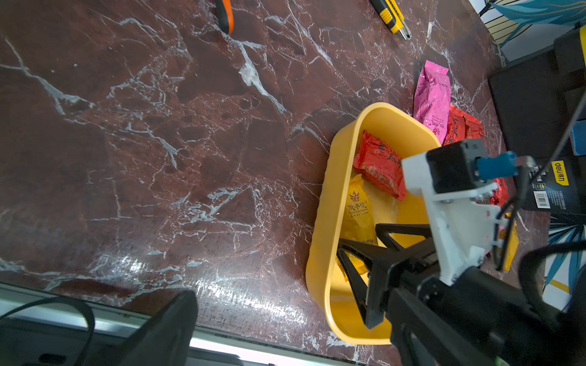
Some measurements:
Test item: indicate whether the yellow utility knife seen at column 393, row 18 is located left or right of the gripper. Right, as far as I can tell.
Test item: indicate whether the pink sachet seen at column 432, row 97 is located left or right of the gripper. Right, as far as I can tell.
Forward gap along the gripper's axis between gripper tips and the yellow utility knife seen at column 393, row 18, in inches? Something like 13.2 in.
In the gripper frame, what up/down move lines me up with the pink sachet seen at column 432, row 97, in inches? It's 2.1 in up.
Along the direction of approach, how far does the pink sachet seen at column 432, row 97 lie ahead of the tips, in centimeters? Estimated 29.6 cm.
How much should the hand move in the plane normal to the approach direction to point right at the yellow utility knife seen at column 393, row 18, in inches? Go 6.4 in right and 6.2 in up.
